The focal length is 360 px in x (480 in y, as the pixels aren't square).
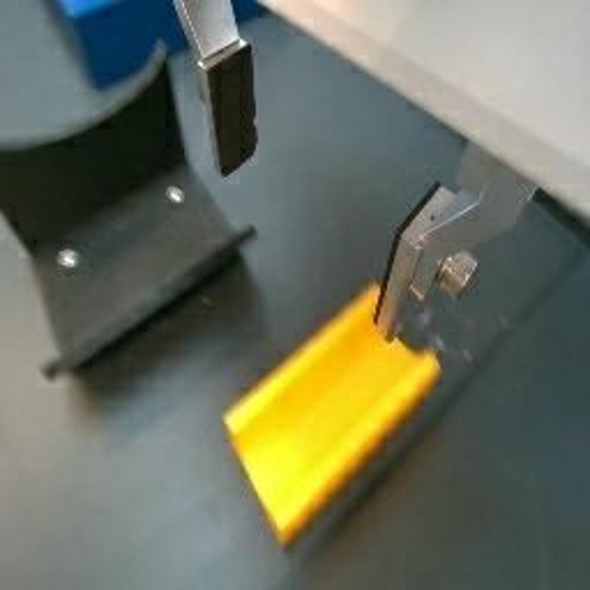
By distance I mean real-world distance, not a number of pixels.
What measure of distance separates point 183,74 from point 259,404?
0.889 feet

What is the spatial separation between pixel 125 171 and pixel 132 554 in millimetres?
179

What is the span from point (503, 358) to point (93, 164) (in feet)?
0.87

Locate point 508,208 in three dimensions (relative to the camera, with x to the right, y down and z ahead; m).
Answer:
(0.055, -0.016, 0.089)

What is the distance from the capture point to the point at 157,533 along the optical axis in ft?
0.57

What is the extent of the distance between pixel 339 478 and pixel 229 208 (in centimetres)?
16.5

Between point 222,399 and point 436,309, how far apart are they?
13.9 cm

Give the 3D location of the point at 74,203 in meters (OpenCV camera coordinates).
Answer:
(-0.142, -0.045, 0.237)

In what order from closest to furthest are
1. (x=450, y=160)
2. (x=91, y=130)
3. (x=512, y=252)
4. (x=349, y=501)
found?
(x=349, y=501) < (x=91, y=130) < (x=512, y=252) < (x=450, y=160)

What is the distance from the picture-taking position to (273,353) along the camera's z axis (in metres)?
0.21

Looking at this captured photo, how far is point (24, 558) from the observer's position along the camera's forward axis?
0.550ft

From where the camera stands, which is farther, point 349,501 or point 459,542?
point 349,501

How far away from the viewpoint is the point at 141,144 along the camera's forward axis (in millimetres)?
244

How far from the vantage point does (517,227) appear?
0.847ft

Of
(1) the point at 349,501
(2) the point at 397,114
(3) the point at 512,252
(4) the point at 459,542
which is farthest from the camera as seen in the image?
(2) the point at 397,114

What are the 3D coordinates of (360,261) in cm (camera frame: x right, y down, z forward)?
(4.9, -1.7, 24.5)

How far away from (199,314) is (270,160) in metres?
0.12

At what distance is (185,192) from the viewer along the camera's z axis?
26.2 cm

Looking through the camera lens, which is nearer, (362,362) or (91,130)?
(362,362)

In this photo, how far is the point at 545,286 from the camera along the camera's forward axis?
0.774 feet

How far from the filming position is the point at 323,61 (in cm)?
35.0

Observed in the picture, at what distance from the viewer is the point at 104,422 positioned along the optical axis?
0.641 ft

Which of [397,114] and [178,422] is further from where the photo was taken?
[397,114]
